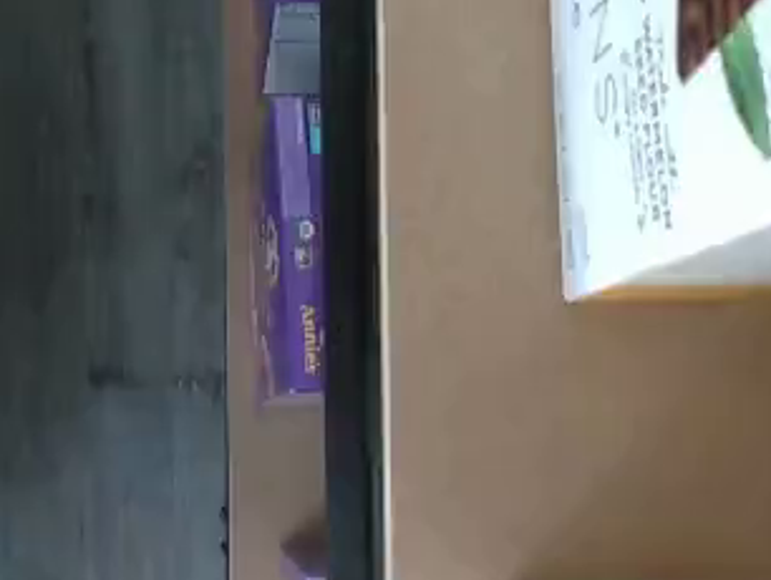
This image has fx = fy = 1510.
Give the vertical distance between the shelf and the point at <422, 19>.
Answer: Its height is 0.0 inches.
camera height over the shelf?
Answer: It's 9.7 inches up.
